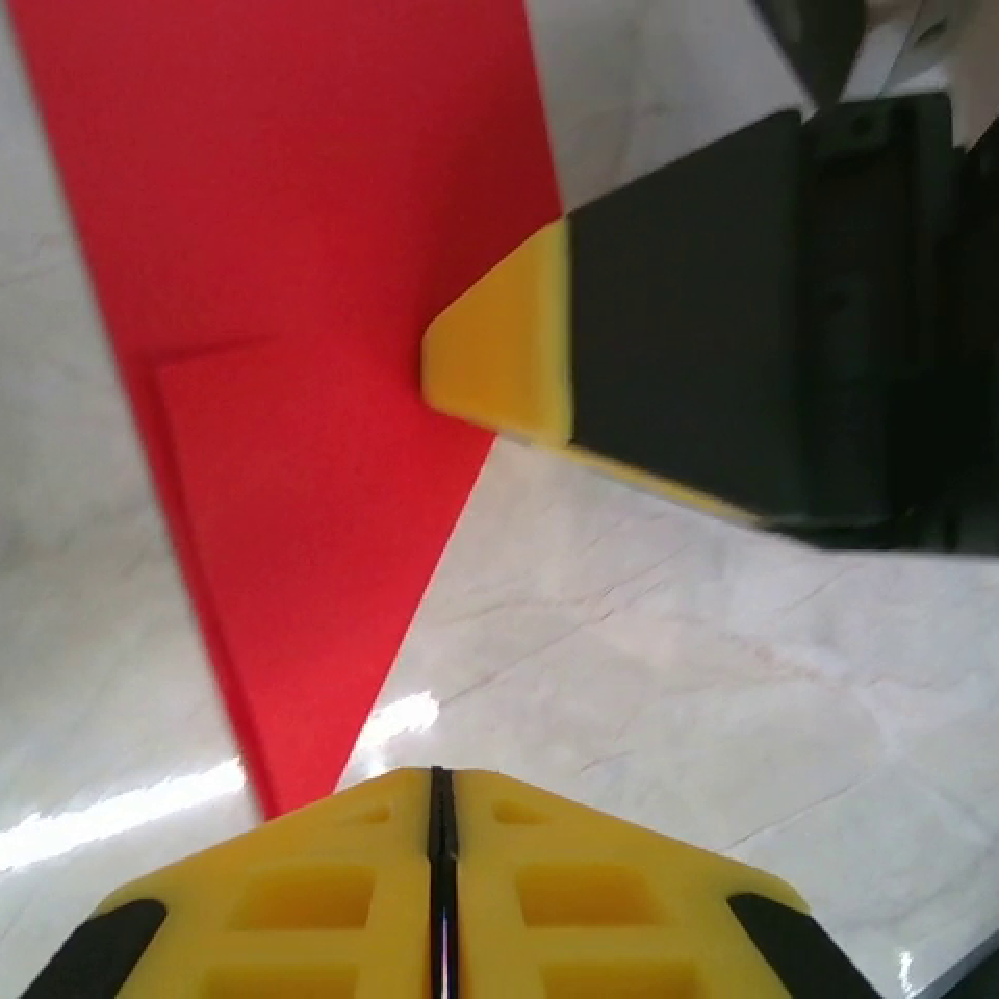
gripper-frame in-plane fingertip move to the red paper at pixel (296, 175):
left by 24 millimeters; up by 61 millimeters
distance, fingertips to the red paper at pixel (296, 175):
105 millimeters
